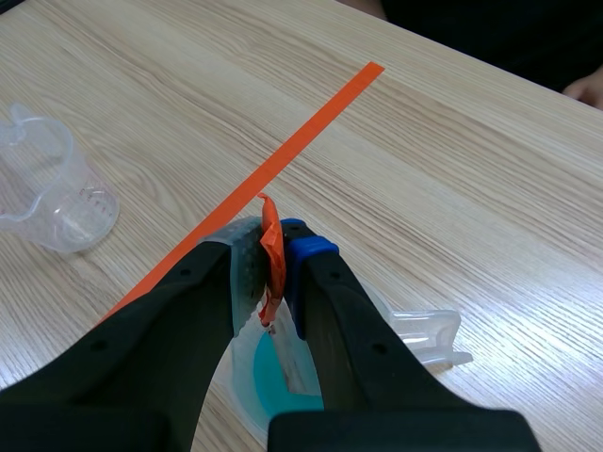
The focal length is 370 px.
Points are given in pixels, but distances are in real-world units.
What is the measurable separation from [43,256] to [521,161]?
0.441 m

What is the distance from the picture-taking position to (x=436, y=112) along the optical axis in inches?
14.06

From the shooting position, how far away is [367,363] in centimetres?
6.2

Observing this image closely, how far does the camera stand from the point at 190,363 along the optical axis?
3.32 inches

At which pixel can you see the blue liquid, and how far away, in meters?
(268, 377), 0.245 meters

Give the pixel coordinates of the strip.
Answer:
(272, 259)

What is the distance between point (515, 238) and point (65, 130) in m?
0.366

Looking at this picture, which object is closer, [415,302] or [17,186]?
[415,302]

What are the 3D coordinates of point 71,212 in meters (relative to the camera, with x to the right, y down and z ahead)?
(-0.184, -0.009, 0.285)

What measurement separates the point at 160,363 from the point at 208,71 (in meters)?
0.416

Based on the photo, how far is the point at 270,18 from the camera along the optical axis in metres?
0.453

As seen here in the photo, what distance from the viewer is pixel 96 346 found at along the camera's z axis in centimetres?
6.3

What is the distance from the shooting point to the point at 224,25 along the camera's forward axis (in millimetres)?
457

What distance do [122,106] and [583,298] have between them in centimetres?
47.6

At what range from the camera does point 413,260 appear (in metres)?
0.296

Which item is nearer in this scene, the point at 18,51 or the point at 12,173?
the point at 12,173

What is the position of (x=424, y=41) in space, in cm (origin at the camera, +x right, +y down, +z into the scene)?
(12.9, -20.1, 40.3)

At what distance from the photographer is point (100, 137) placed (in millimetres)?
397

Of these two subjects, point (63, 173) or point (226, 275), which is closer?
point (226, 275)
